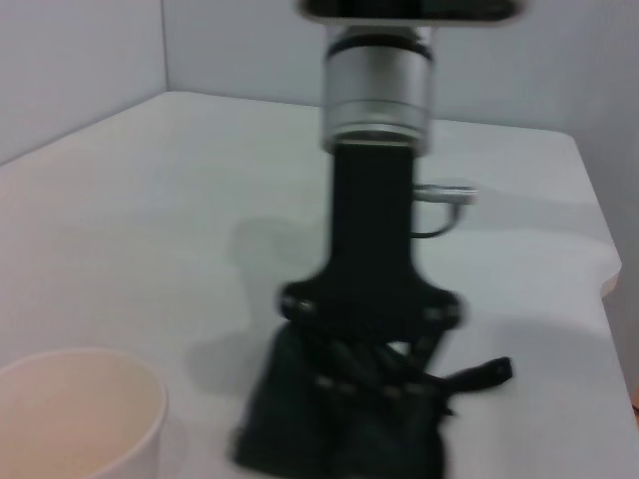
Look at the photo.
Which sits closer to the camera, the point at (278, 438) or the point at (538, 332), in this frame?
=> the point at (278, 438)
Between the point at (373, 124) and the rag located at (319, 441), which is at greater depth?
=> the point at (373, 124)
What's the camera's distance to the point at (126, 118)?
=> 79.7 centimetres
